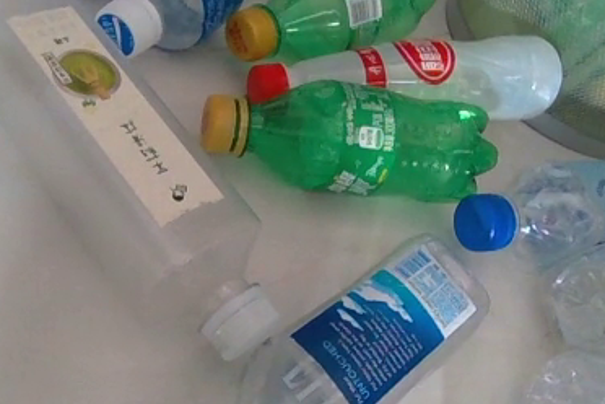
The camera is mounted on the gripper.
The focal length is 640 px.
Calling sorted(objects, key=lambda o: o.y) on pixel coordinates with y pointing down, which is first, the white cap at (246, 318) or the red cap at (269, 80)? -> the red cap
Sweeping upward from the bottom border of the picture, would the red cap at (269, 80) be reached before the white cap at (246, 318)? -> no
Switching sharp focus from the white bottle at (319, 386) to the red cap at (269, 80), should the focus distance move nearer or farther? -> farther
